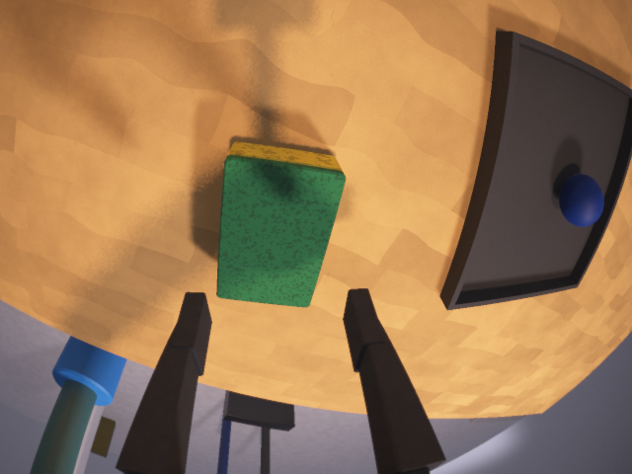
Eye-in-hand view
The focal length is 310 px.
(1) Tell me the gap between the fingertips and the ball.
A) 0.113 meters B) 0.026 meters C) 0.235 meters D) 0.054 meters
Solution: C)
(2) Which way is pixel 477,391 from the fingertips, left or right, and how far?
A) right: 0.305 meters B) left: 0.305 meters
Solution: A)
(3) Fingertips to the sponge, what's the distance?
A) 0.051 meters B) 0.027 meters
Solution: A)
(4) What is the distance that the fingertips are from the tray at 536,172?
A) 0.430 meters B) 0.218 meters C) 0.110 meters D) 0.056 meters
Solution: B)
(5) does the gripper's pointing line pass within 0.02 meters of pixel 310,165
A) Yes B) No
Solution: B)
